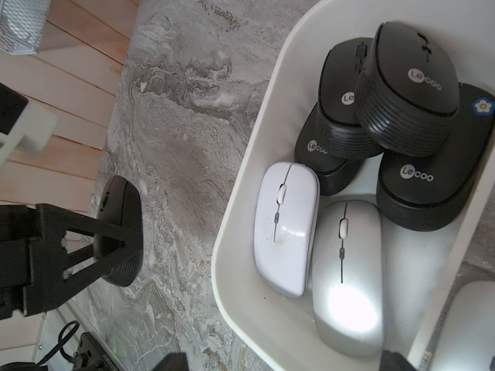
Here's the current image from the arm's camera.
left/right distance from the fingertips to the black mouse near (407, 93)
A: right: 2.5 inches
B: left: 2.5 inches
A
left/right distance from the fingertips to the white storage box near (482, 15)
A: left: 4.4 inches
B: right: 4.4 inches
B
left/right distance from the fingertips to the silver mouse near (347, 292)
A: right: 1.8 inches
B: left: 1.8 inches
A
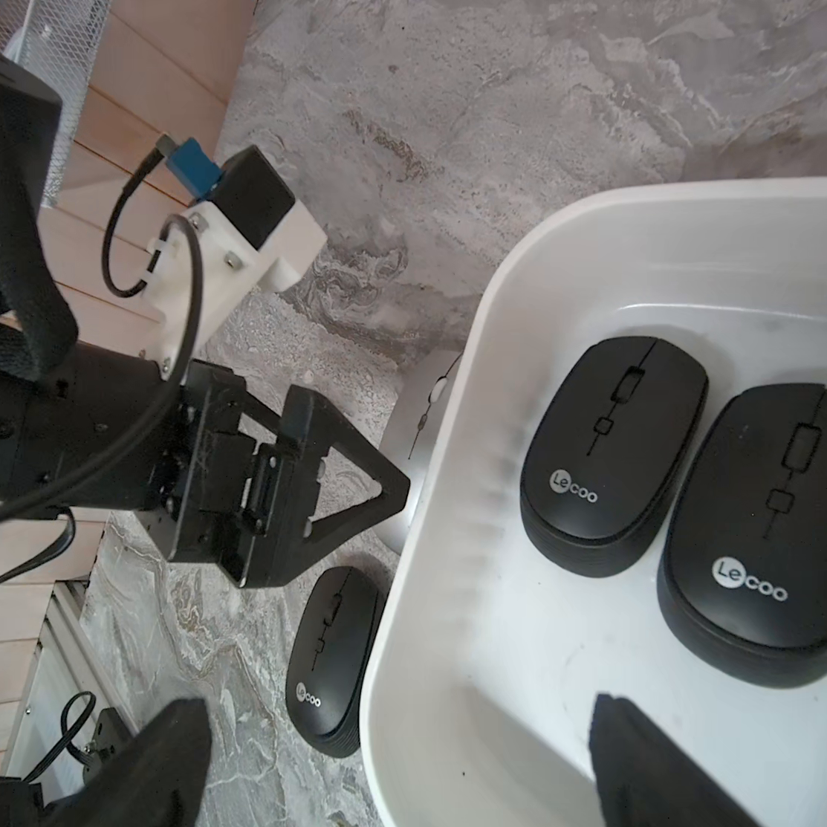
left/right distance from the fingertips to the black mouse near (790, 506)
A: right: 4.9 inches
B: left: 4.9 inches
A
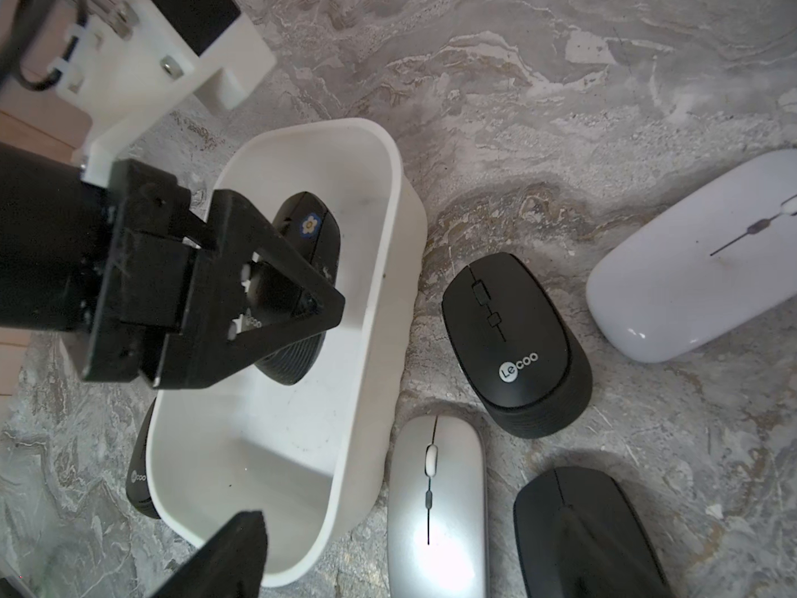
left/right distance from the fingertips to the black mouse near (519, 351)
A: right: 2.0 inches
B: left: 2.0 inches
A
